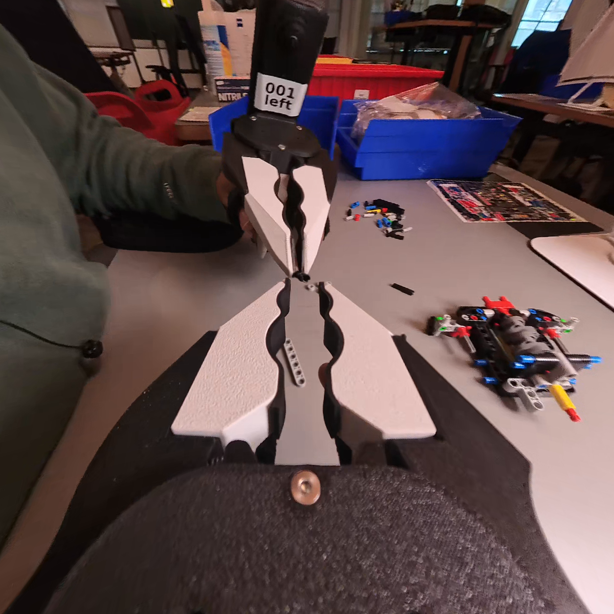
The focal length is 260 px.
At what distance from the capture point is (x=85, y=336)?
20.9 cm

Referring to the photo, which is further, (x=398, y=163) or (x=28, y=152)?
(x=398, y=163)

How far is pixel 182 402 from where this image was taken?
0.070 metres

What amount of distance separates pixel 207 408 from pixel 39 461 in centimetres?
17.3

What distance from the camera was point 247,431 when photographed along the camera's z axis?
6.6cm

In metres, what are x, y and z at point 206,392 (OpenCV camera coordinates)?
(-0.028, 0.024, 0.072)

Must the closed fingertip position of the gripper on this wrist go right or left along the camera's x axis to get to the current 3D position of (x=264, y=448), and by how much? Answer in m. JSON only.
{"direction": "left", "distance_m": 0.028}

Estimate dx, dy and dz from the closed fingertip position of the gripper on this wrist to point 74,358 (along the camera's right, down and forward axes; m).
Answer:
(-0.173, 0.053, 0.040)

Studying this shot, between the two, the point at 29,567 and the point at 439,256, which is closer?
the point at 29,567

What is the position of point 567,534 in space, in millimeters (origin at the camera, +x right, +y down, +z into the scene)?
(145, 127, 143)

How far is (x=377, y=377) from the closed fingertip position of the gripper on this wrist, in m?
0.086

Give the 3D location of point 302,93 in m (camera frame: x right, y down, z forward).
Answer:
(-0.004, -0.173, 0.209)

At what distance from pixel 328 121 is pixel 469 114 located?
0.306m

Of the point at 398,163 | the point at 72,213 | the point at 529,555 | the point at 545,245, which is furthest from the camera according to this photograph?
the point at 398,163

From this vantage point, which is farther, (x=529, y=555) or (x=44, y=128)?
(x=44, y=128)

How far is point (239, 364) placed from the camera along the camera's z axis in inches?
3.21

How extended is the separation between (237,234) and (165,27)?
5398 mm

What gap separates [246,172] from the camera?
0.185 meters

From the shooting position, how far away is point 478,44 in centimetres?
286.7

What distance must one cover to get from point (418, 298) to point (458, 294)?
0.046m

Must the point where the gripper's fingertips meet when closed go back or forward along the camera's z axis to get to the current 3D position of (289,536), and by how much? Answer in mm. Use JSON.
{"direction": "back", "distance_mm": 109}

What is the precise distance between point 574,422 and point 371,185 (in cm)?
44.7

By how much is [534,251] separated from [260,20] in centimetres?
39.5

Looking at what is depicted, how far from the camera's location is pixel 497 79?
3260mm

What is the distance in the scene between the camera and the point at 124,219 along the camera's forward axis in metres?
0.338

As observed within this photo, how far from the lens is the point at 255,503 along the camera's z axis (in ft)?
0.155

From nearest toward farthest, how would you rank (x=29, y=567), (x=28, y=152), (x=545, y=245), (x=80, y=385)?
(x=29, y=567) → (x=80, y=385) → (x=28, y=152) → (x=545, y=245)
